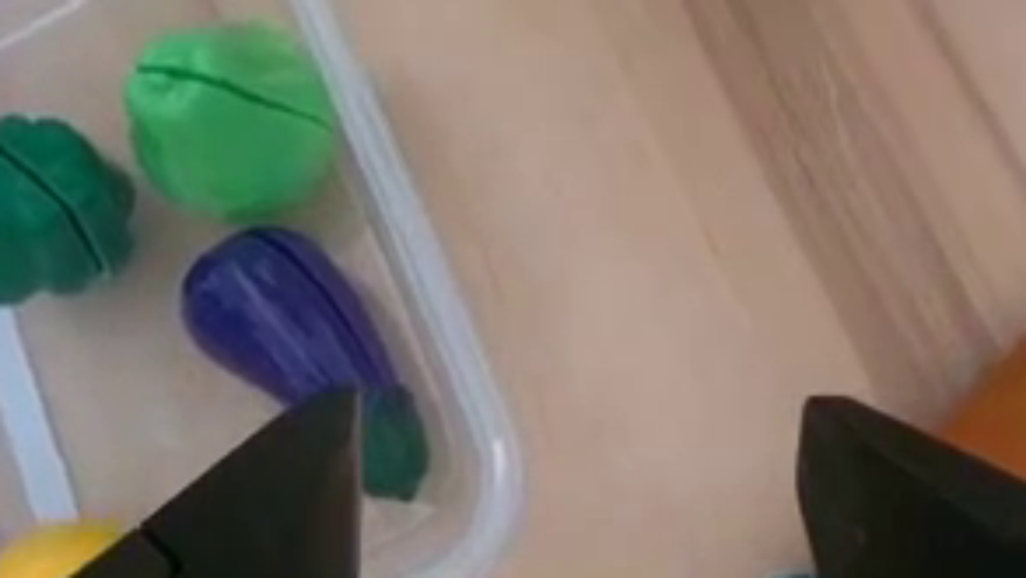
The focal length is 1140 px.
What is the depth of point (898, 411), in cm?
25.3
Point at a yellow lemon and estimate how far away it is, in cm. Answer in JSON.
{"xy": [57, 537], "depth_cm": 25.5}
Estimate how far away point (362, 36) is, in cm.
30.7
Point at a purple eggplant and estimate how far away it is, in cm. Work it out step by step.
Position in the image: (274, 310)
Edges: (212, 251), (425, 464)
Size in pixels = √((425 − 212)² + (464 − 251)²) = 301 px
Physical size ≈ 6.9 cm
Distance from the camera = focal length × physical size / size in pixels = 1140 × 6.9 / 301 = 26.1 cm
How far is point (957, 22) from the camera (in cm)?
27.0
